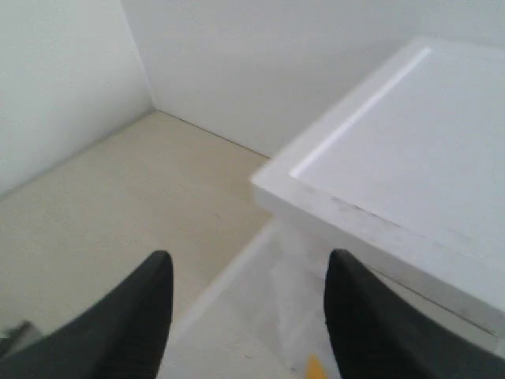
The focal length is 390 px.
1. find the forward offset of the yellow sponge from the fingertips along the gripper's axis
193mm
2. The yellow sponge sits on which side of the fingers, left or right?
Right
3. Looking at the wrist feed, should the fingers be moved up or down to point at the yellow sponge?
Down
